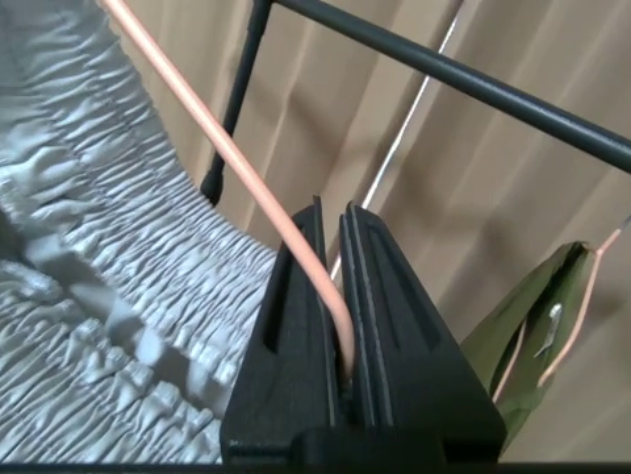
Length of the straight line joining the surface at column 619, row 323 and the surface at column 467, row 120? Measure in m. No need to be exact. about 0.36 m
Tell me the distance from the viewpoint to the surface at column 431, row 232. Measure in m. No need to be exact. about 0.71 m
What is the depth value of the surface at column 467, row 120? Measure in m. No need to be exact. about 0.61 m
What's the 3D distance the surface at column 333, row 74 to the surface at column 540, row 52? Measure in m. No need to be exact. about 0.29 m
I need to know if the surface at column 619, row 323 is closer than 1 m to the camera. yes
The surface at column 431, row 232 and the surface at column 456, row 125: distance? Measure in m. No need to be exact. about 0.18 m
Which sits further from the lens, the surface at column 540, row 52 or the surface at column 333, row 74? the surface at column 333, row 74
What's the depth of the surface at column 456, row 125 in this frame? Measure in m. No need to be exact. about 0.62 m
